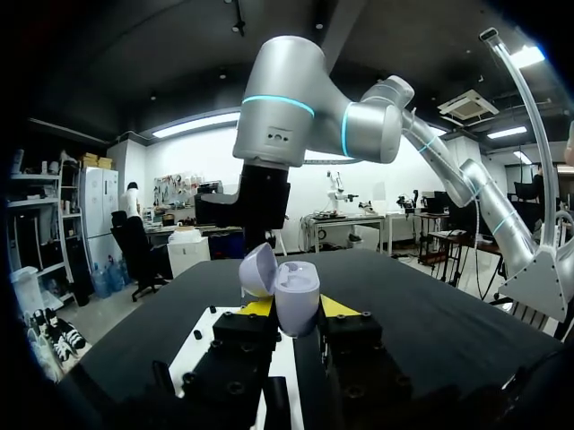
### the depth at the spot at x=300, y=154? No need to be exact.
9 in

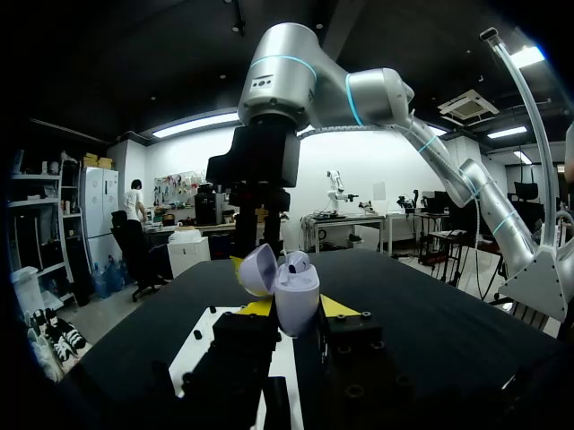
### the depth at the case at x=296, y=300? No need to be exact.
4 in

